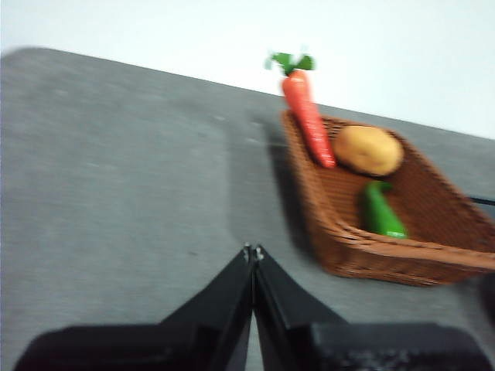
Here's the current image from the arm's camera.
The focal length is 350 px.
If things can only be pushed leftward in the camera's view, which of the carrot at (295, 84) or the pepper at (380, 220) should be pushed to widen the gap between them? the carrot
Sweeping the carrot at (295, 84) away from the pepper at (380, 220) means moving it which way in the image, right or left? left
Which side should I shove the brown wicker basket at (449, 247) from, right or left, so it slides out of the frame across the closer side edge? left
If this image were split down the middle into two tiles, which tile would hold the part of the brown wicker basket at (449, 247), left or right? right
